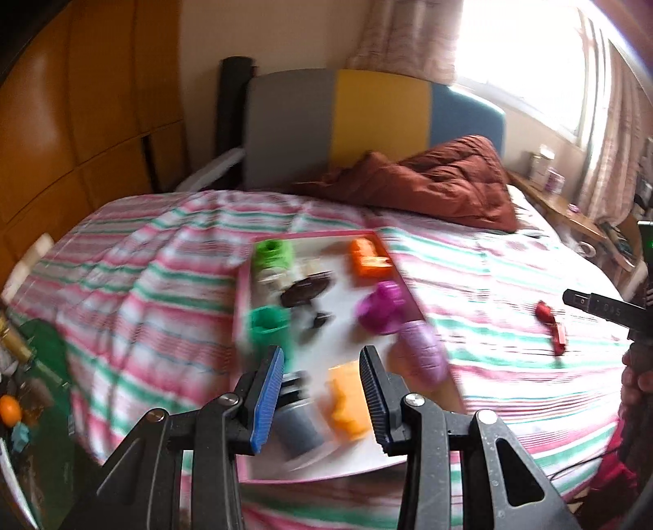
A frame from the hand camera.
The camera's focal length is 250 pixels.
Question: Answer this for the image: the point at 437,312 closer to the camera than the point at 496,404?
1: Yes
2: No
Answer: 2: No

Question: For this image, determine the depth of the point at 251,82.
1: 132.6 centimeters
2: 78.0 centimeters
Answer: 2: 78.0 centimeters

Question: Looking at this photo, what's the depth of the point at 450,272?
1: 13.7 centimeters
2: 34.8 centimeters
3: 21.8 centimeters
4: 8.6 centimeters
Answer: 2: 34.8 centimeters

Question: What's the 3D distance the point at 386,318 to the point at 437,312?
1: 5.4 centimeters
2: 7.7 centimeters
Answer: 2: 7.7 centimeters

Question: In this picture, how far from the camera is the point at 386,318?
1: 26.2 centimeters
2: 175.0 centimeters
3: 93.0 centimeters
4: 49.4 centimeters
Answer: 1: 26.2 centimeters

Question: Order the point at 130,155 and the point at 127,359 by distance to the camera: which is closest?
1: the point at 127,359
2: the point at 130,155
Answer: 1: the point at 127,359

